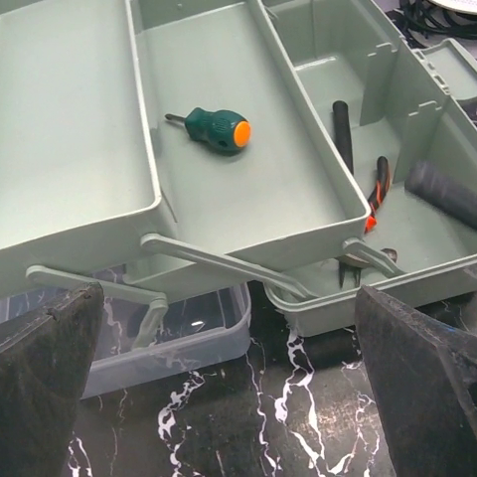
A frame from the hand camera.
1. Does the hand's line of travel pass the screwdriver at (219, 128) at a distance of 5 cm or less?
No
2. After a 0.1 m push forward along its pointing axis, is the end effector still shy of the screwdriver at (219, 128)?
Yes
